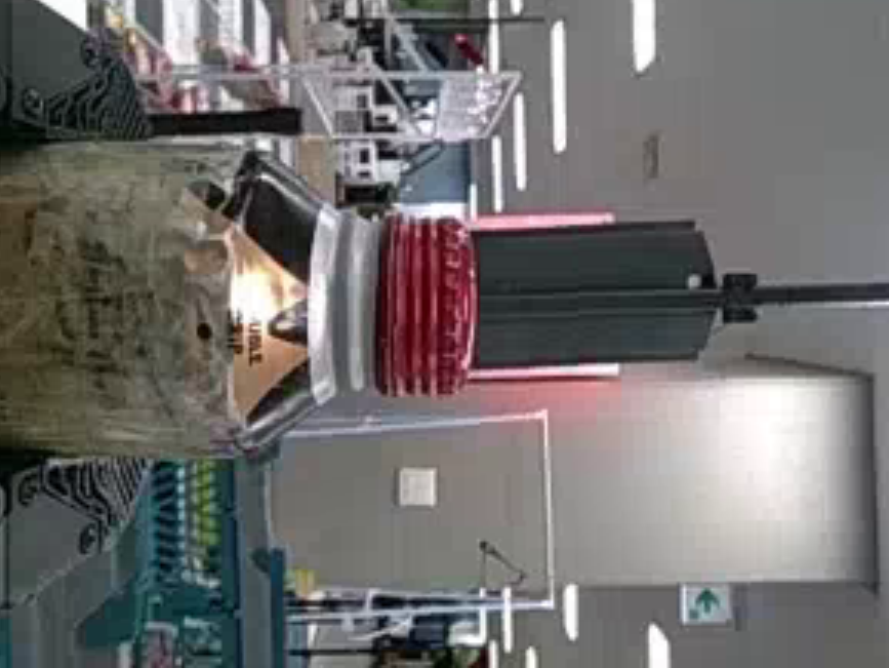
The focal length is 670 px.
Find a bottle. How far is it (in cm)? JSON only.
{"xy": [115, 297], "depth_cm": 12.4}
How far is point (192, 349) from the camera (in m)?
0.123
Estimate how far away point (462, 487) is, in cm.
229.2
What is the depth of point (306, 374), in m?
0.135
